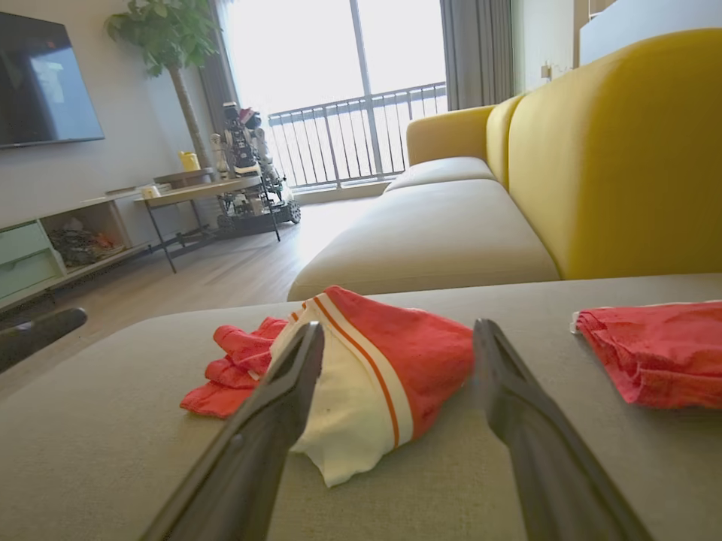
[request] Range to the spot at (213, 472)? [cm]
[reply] 7.4 cm.
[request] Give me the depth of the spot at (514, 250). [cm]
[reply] 71.8 cm.
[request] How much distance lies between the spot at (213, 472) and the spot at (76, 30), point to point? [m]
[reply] 3.727 m.
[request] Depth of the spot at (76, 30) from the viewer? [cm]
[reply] 276.3 cm.
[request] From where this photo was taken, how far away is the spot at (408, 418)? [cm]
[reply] 25.3 cm.
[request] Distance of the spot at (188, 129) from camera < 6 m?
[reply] Yes.
